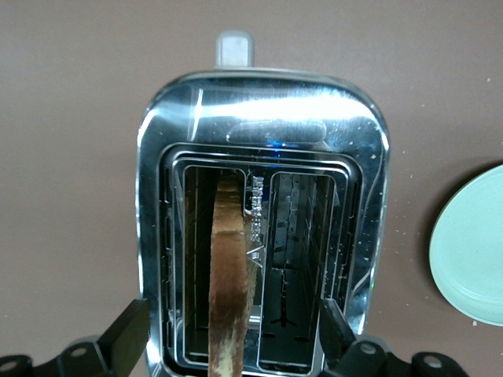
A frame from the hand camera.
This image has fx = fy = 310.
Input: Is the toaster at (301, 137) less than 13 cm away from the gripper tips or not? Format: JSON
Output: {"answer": true}
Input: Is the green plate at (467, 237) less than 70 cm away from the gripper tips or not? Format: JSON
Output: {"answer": true}
